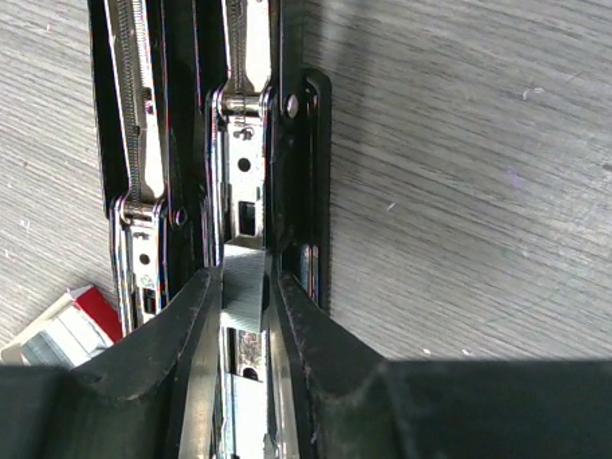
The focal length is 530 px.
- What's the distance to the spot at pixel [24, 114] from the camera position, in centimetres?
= 18.9
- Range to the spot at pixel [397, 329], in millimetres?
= 177
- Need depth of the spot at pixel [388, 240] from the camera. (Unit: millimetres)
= 165
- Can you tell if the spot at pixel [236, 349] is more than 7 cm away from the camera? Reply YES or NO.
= YES
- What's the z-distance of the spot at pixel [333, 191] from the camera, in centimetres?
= 16.4
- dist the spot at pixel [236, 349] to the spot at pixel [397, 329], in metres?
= 0.055
